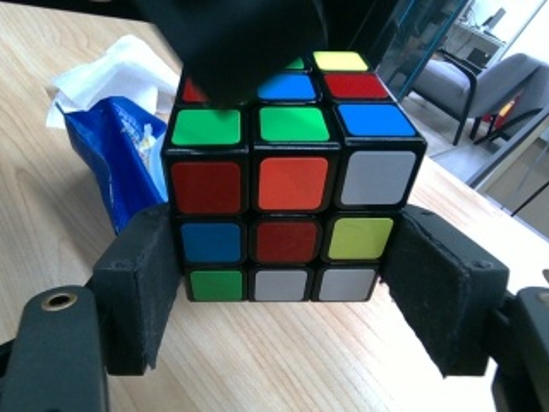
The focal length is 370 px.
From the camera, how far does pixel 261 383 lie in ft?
0.57

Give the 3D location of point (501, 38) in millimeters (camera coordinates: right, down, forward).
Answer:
(2254, -1665, 3830)

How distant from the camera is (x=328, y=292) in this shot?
0.10 m

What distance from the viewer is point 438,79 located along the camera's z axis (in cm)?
311.1

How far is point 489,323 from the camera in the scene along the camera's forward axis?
0.237 ft

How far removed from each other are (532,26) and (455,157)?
1891 mm

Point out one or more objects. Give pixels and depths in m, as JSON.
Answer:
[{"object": "puzzle cube", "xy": [278, 184], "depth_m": 0.082}]

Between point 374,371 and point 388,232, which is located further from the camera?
point 374,371

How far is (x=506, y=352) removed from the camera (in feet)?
0.22

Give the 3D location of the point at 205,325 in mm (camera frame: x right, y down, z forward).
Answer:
(-35, 60, 184)

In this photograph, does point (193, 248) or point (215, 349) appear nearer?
point (193, 248)

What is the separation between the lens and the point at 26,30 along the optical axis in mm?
335

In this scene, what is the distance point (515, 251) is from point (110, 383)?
408 mm

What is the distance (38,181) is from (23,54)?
0.17 meters

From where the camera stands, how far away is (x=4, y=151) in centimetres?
21.3

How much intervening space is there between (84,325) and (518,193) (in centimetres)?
167.0

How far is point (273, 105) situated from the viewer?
0.09 meters
